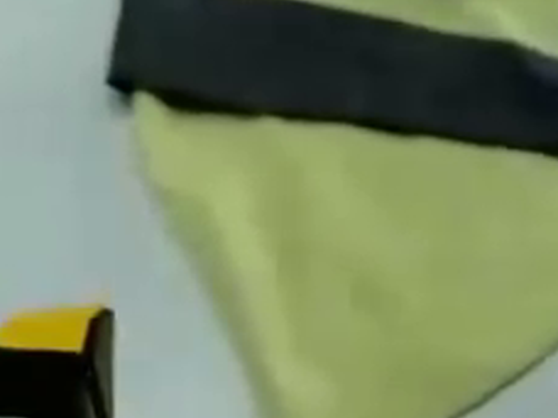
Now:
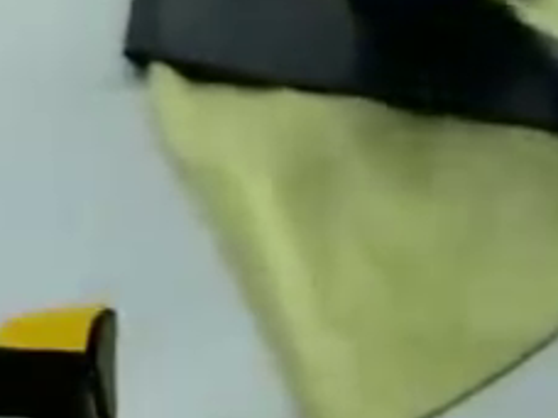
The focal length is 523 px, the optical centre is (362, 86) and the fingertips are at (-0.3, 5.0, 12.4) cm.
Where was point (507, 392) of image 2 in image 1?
out of view
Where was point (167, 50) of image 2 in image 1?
[151, 76]
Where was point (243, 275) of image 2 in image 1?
[222, 305]
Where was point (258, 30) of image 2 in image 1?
[243, 54]
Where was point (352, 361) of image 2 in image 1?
[332, 389]
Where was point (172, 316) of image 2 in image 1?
[155, 341]
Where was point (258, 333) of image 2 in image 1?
[236, 362]
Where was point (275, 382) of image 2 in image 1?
[253, 412]
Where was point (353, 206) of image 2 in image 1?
[335, 233]
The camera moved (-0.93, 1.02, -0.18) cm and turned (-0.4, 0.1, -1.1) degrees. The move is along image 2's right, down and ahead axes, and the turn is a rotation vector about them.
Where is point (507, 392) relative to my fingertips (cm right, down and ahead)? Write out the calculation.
Match in image 1: out of view, so can't triangulate
Depth by eye ≈ 15.7 cm
Right of the camera ≈ 5.1 cm
Down from the camera ≈ 10.9 cm
From the fingertips = (right, down, depth) − fingertips = (5.1, 10.9, 15.7) − (-0.3, 5.0, 12.4) = (5.4, 5.9, 3.3) cm
Between the fingers? no
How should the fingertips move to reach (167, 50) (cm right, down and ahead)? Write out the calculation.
Match in image 1: (151, 76)
Lens distortion: too large to triangulate
Depth by eye ≈ 27.9 cm
Right of the camera ≈ -11.0 cm
Down from the camera ≈ -2.0 cm
From the fingertips = (right, down, depth) − fingertips = (-11.0, -2.0, 27.9) − (-0.3, 5.0, 12.4) = (-10.7, -7.0, 15.5) cm
Between the fingers? no
